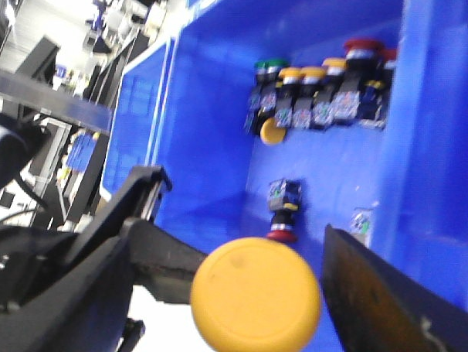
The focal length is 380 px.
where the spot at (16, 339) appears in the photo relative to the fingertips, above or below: Below.
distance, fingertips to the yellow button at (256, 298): 1.3cm.
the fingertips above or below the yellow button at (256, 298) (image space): Above.
